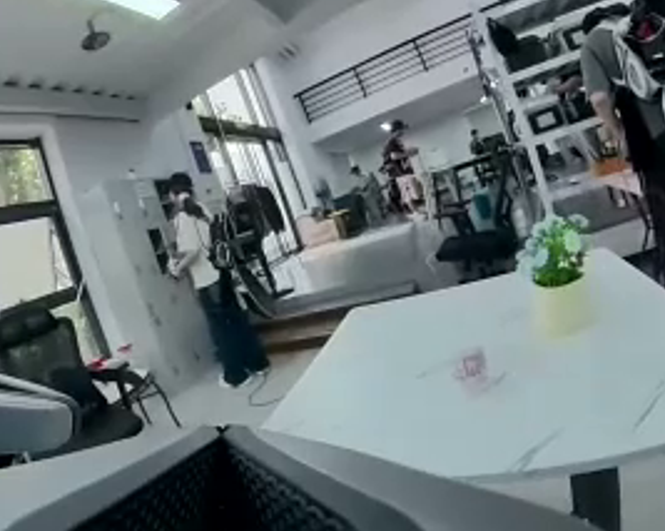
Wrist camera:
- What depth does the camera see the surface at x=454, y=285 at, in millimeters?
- 3220 millimeters from the camera.
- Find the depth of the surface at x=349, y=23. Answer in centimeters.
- The camera is 570.4 centimeters from the surface at x=349, y=23.
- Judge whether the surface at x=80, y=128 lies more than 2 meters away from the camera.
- yep
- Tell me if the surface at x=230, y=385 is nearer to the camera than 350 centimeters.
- yep
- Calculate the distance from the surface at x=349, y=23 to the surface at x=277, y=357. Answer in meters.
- I'd say 5.549 meters.
